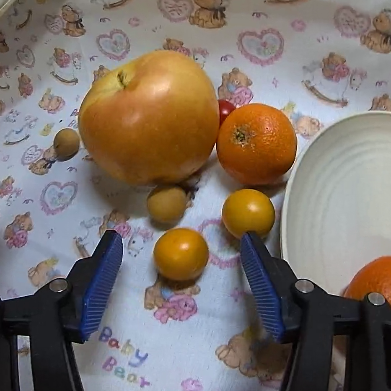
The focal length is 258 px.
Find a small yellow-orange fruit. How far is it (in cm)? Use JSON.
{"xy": [180, 254], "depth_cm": 12.1}
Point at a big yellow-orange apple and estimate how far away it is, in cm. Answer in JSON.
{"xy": [149, 116], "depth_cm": 12.0}
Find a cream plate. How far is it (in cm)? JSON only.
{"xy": [370, 188], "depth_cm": 13.8}
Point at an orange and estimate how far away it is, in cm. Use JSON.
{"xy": [256, 144], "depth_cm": 13.8}
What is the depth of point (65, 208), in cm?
17.8
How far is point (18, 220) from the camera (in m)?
0.177
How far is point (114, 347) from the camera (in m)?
0.113
